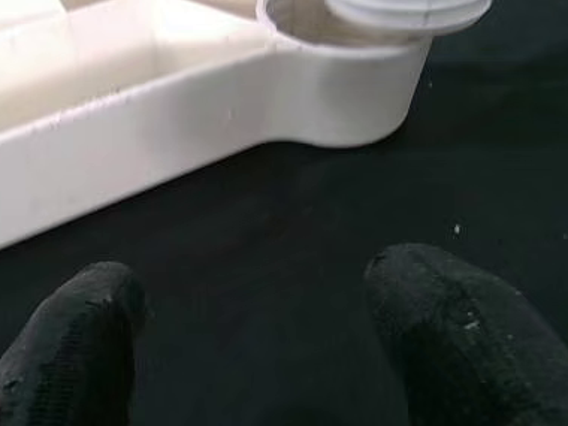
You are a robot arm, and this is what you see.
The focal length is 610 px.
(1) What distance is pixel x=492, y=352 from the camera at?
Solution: Roughly 2.7 inches from the viewpoint.
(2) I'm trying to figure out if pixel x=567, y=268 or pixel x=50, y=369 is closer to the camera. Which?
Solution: Should be pixel x=50, y=369.
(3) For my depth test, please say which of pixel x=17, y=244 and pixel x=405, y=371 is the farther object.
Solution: Pixel x=17, y=244, it's more distant.
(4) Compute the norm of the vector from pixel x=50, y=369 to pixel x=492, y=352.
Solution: Around 1.9 inches, point to point.
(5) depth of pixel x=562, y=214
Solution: Roughly 8.4 inches from the viewpoint.
